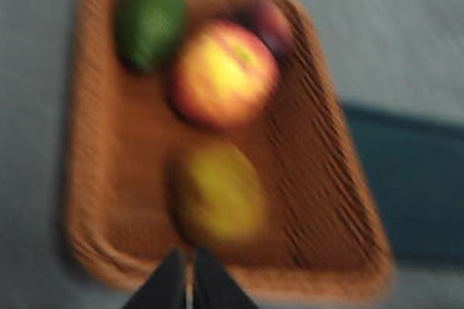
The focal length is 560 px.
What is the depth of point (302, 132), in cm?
42.6
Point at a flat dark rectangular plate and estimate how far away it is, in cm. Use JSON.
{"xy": [449, 196], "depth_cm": 49.7}
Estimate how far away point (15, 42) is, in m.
0.424
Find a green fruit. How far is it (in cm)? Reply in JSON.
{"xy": [150, 21], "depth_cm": 40.8}
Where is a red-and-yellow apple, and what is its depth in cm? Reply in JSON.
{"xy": [221, 72], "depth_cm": 38.1}
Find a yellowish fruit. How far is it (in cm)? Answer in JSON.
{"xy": [218, 191], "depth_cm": 33.8}
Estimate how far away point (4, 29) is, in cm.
42.9
